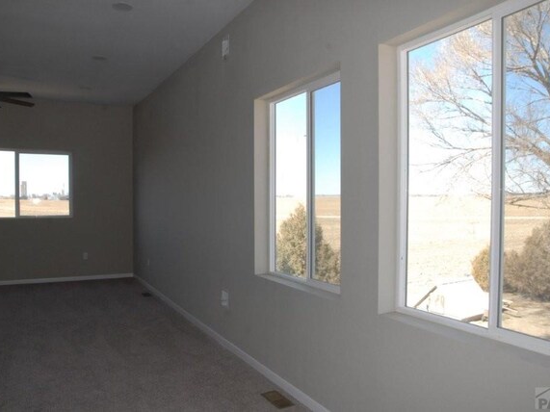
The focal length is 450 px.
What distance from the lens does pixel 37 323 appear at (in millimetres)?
4682

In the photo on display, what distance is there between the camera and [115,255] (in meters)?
7.53

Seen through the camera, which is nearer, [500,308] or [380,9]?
[500,308]

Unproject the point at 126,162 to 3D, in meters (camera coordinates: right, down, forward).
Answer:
(-2.54, -0.75, 7.61)

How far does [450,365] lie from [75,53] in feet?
15.2

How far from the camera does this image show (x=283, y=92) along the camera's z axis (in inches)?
129

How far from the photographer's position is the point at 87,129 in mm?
7330

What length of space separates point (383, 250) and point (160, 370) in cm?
211

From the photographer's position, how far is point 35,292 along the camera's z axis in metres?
6.29

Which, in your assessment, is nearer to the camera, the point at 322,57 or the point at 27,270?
the point at 322,57

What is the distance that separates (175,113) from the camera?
17.6 feet

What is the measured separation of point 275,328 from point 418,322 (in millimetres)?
1331

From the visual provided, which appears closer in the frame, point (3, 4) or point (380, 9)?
point (380, 9)

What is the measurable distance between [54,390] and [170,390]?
792 mm

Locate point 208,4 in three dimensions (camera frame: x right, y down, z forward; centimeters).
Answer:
(-52, -159, 352)

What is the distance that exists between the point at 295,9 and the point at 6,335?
394cm

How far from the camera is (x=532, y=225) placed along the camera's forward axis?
1730 millimetres

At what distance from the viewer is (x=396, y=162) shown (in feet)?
7.55

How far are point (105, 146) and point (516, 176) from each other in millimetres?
6882

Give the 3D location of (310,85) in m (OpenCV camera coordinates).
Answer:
(0.24, -0.81, 3.03)

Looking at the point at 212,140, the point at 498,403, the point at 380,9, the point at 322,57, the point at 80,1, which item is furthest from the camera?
the point at 212,140

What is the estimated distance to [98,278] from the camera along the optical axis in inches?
289

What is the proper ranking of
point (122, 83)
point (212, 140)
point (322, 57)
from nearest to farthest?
point (322, 57) < point (212, 140) < point (122, 83)
